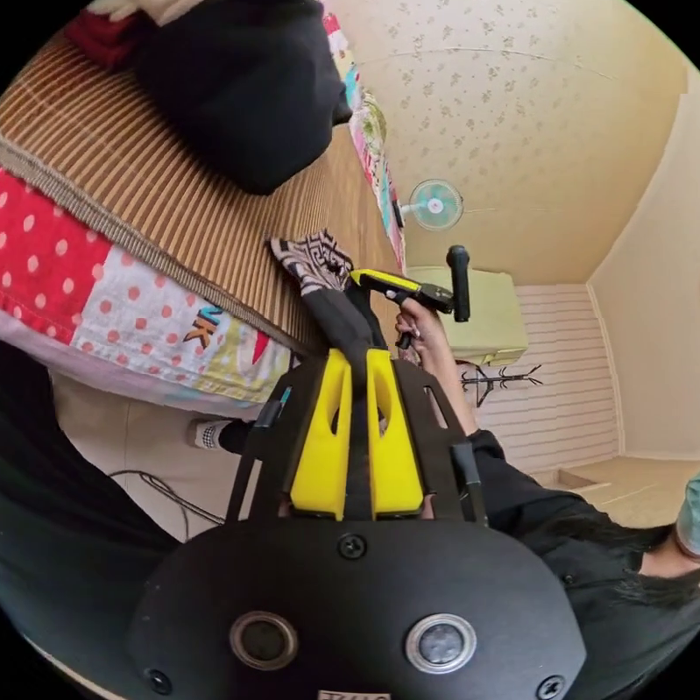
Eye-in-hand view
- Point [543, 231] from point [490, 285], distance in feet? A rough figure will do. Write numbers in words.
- three feet
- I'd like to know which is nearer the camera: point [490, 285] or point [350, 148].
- point [350, 148]
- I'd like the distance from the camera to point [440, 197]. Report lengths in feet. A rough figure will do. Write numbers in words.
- five feet
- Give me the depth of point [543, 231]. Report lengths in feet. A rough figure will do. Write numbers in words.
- six feet
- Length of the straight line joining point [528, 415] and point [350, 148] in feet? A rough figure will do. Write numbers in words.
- nine feet
